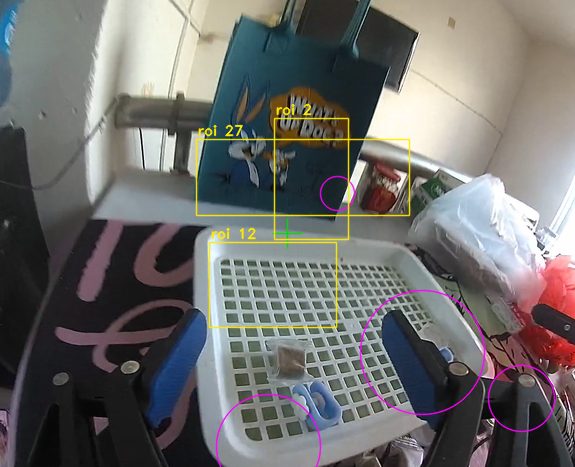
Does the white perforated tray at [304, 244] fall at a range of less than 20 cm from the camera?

No

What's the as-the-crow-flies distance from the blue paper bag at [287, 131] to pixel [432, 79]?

About 176.2 cm

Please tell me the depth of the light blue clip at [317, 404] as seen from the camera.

About 16.8 cm

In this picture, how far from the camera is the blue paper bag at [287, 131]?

About 40.6 cm

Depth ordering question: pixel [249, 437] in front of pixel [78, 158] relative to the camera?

Yes

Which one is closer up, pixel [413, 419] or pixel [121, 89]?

Pixel [413, 419]

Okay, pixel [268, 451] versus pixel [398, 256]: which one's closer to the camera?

Pixel [268, 451]

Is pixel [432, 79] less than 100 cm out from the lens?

No

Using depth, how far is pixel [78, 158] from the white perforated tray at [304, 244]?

About 35.1 cm

